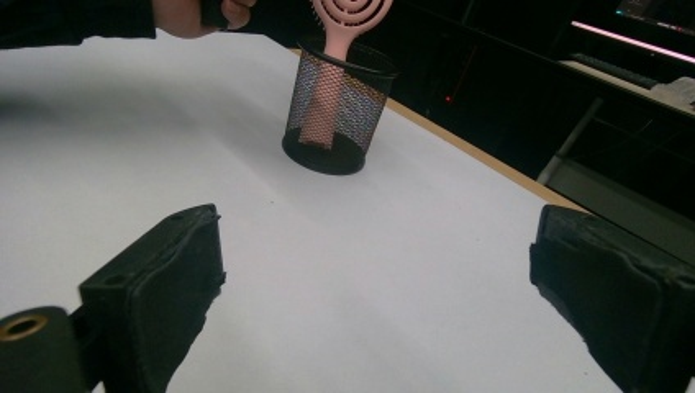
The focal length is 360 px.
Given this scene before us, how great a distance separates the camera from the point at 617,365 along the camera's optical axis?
0.223 feet

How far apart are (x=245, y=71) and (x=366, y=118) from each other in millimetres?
255

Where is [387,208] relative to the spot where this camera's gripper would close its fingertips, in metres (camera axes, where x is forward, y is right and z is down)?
(0.190, 0.026, 0.004)

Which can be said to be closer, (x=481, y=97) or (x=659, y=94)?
(x=659, y=94)

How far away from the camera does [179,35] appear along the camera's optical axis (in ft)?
0.94

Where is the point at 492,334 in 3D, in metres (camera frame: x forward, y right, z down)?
(0.218, 0.090, 0.085)

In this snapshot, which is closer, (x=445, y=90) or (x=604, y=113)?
(x=604, y=113)

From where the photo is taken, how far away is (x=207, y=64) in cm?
46.3

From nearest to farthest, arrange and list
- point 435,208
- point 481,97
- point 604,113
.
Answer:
point 435,208, point 604,113, point 481,97

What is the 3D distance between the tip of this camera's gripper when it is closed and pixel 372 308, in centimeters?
11.4

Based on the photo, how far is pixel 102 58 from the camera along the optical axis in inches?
15.30

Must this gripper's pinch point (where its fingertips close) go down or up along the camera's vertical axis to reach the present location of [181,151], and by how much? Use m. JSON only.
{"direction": "up", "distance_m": 0.043}

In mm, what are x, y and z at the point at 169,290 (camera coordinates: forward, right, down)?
(65, -32, 17)

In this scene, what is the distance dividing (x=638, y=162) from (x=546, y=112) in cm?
42.5

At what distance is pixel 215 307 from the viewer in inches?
7.20

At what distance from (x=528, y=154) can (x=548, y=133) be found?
0.407ft

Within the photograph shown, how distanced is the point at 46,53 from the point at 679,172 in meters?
1.94

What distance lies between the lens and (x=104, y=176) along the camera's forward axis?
241 mm

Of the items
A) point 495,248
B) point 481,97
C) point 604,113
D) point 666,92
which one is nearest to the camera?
point 495,248

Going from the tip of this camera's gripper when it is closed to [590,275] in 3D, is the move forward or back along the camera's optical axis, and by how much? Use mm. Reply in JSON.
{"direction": "back", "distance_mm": 38}

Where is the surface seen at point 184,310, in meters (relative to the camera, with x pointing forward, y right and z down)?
(0.070, -0.032, 0.023)

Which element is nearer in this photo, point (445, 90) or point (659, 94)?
point (659, 94)

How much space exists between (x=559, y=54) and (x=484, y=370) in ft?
5.18

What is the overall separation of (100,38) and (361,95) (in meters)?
0.36

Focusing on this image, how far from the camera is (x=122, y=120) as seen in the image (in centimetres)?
30.2

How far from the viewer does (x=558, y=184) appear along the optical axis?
5.362 feet

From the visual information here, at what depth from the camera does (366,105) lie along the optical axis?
29.6 centimetres
